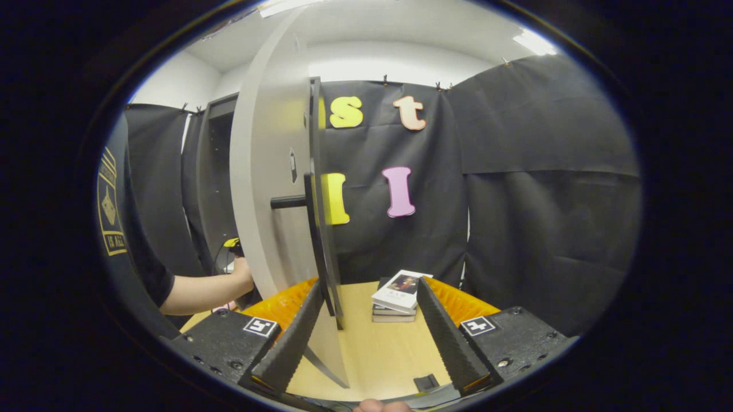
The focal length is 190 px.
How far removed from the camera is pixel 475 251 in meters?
0.91

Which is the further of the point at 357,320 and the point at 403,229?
the point at 403,229

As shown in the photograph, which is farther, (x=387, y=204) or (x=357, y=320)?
(x=387, y=204)

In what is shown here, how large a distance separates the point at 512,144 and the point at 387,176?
675 mm

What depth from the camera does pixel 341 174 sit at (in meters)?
0.84

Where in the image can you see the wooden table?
[378, 349]

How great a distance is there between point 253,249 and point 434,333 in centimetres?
12.8

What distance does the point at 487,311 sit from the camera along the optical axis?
7.6cm

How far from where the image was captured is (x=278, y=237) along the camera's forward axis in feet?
0.42

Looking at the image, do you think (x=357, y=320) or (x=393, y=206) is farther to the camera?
(x=393, y=206)

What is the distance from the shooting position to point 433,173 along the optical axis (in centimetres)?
94.0

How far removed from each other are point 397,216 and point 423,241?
0.740ft

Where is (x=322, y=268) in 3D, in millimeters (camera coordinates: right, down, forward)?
(-34, 49, 127)

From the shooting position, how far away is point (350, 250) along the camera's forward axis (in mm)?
811

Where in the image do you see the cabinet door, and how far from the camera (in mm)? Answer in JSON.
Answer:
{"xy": [264, 200], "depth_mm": 106}

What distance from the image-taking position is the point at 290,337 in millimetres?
63

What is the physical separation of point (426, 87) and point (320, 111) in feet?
3.26

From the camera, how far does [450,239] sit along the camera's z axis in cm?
94.3

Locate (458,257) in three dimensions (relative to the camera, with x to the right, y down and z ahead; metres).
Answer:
(0.539, 0.315, 0.963)
